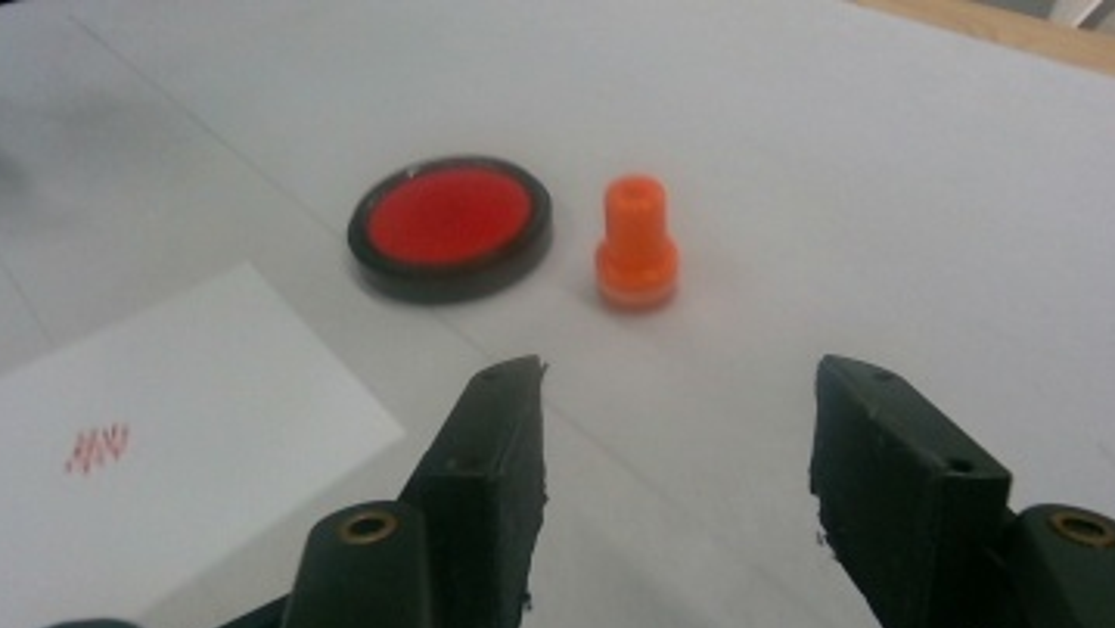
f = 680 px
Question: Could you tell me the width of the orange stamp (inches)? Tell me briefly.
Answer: About 0.9 inches.

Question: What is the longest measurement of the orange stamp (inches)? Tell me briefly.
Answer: Roughly 1.6 inches.

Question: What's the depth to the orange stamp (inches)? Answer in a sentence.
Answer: I'd estimate 7.8 inches.

